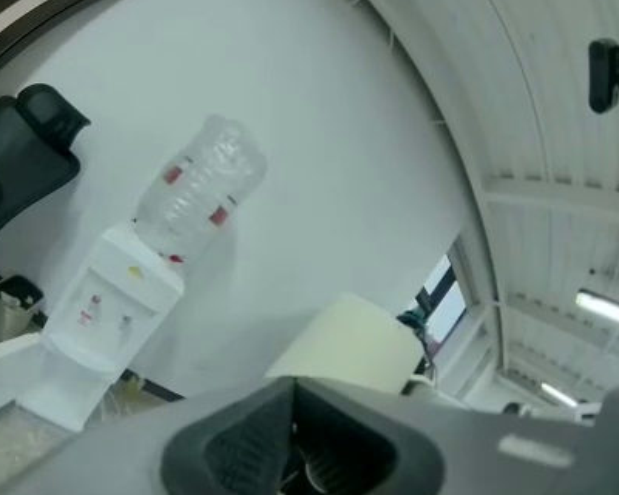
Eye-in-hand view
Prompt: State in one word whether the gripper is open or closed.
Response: Closed

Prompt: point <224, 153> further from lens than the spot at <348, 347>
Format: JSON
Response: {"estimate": true}

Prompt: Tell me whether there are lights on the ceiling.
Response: Yes, there are lit ceiling lights.

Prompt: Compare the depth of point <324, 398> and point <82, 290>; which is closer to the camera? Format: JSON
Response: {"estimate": "point <324, 398>"}

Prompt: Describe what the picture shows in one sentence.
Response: A tilted wide-angle view from a gripper's camera shows a room with a white water dispenser topped by a clear bottle against a pale wall, part of a black chair, a cream-colored object near the gripper, and a white ceiling with lights.

